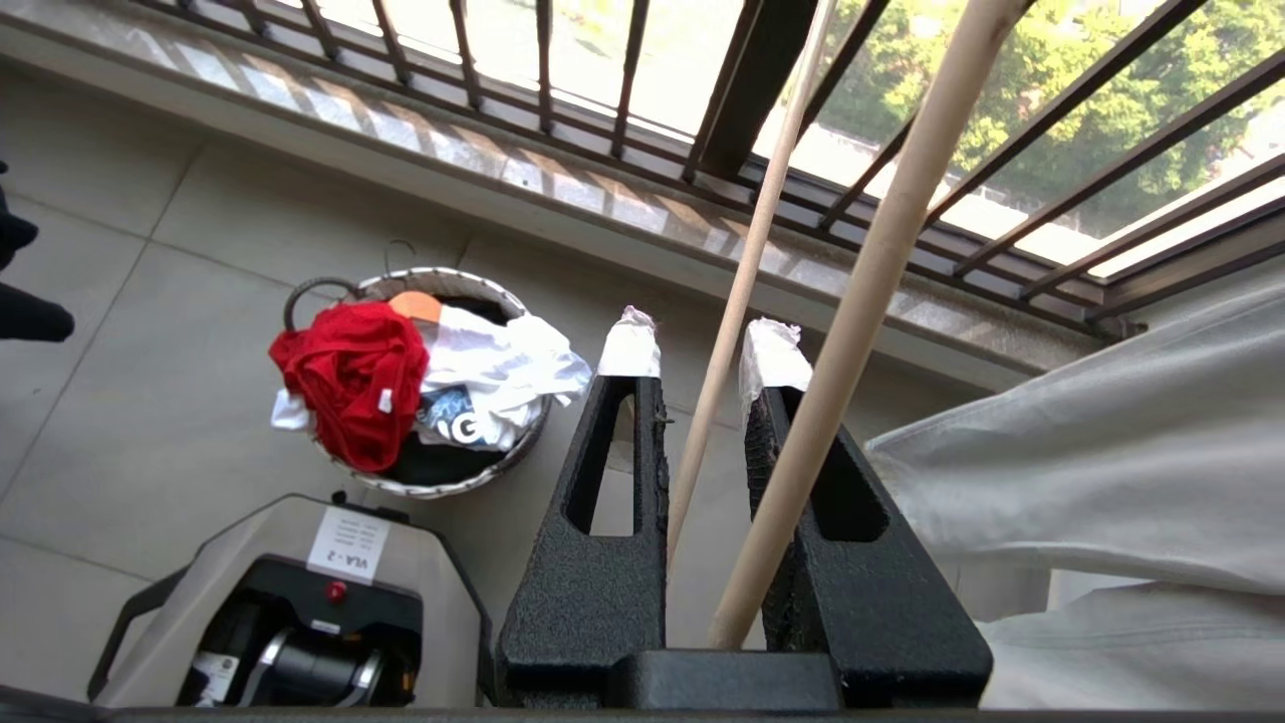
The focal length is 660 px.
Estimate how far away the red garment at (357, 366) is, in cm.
92.2
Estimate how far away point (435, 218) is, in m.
1.37
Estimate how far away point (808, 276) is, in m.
1.15
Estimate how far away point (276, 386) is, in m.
1.28
